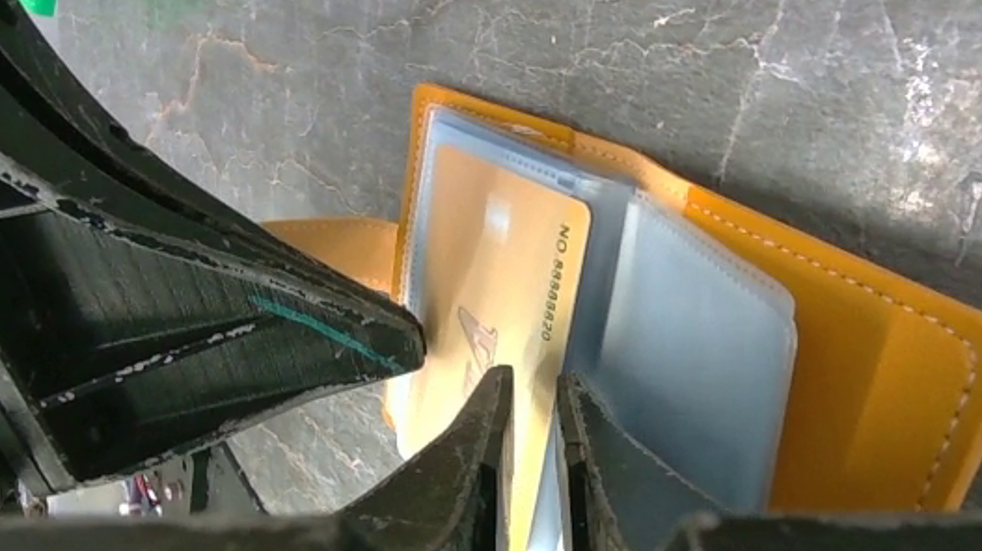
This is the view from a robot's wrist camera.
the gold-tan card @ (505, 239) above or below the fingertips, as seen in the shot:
above
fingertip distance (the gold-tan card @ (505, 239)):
0.032 m
